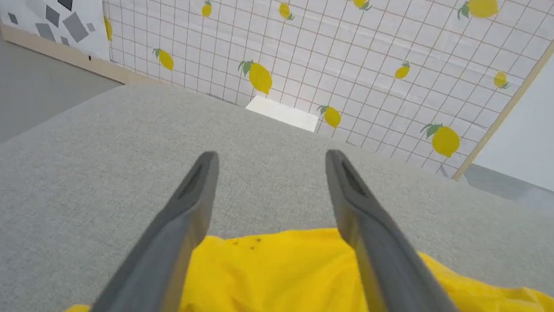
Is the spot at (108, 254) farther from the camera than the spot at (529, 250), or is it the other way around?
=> spot at (529, 250)
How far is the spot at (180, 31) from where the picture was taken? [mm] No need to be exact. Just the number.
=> 870
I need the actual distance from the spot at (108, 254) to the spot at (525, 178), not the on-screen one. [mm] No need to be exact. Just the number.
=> 1342
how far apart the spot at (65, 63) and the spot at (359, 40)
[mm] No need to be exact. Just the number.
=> 1125
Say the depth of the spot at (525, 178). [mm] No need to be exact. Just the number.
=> 1058
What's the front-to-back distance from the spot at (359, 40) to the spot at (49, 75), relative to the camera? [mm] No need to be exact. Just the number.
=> 214
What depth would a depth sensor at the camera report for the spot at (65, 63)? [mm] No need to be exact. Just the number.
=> 1064
